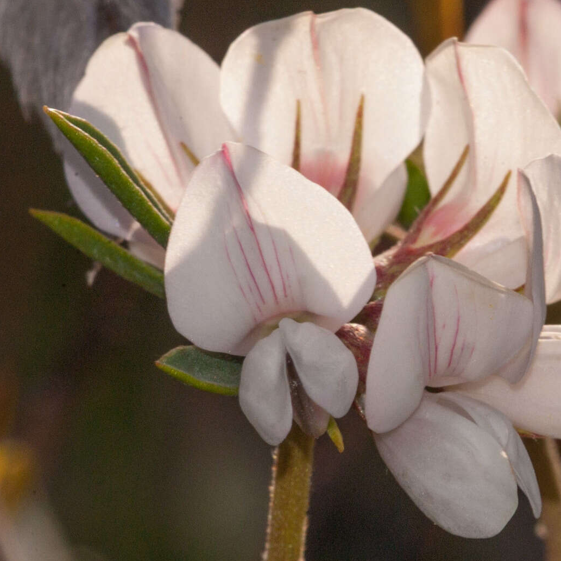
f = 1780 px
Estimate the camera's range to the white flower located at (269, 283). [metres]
0.071 m
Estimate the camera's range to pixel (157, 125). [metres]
0.077 m
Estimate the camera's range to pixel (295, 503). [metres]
0.070 m
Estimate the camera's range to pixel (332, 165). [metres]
0.080 m
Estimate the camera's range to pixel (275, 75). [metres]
0.077 m
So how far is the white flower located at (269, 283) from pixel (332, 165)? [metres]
0.010 m
